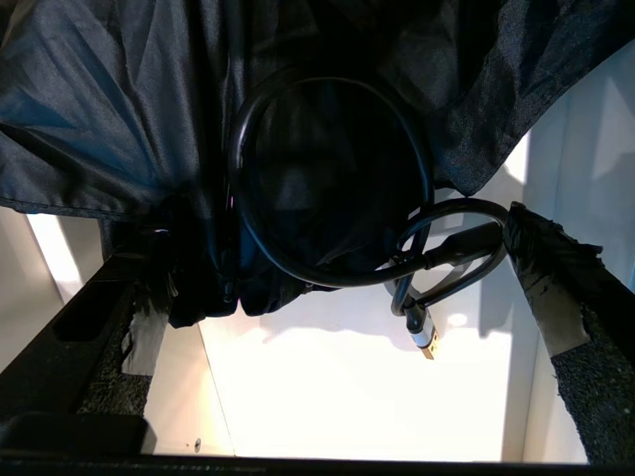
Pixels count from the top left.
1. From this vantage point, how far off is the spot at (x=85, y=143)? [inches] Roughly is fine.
5
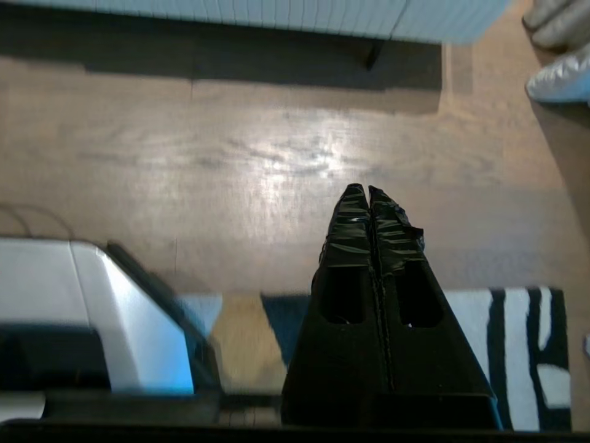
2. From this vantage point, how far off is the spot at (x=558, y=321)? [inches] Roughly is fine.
29
